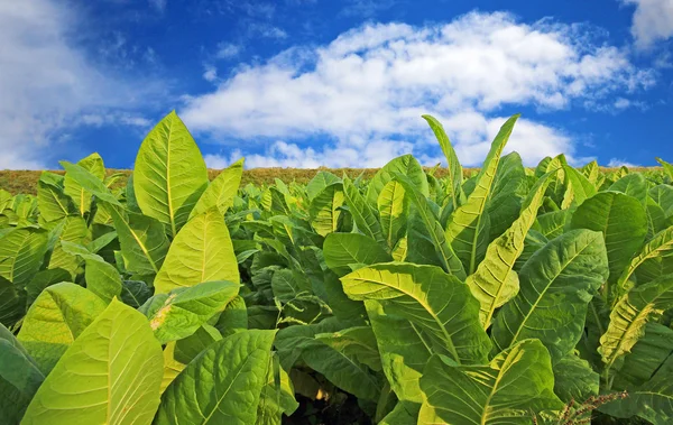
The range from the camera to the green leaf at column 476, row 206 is 2.12m.
